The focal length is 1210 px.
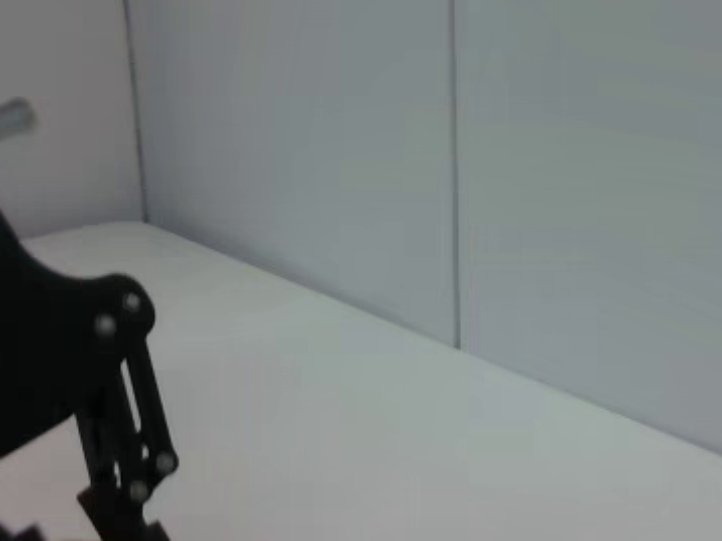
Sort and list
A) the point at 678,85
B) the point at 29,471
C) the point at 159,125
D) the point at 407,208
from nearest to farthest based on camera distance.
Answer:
the point at 678,85, the point at 29,471, the point at 407,208, the point at 159,125

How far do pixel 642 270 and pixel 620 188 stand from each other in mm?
41

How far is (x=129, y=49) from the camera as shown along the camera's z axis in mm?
983

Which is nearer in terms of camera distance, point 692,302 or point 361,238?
point 692,302

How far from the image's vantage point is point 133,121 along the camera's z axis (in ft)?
3.296

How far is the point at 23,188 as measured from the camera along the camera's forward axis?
0.970 m

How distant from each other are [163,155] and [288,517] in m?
0.494

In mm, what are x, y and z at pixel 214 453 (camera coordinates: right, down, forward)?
(-69, 87, 600)

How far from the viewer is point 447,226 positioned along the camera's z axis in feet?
2.276

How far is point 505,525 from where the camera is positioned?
517 millimetres

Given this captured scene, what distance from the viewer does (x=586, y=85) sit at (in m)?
0.576

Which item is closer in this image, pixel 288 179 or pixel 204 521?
pixel 204 521

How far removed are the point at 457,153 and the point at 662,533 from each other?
25.2 cm

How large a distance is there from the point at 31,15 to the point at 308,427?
1.540 feet

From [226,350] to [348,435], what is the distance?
144 millimetres

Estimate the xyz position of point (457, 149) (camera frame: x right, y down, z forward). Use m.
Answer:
(0.053, -0.067, 0.670)

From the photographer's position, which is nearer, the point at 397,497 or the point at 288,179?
the point at 397,497

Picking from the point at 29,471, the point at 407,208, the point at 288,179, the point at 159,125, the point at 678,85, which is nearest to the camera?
the point at 678,85

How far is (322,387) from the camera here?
0.668 metres

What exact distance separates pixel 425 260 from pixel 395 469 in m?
0.177

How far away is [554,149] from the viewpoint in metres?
0.606

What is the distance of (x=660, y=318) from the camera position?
57.4cm

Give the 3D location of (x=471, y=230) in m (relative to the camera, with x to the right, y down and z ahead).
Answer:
(0.061, -0.022, 0.677)
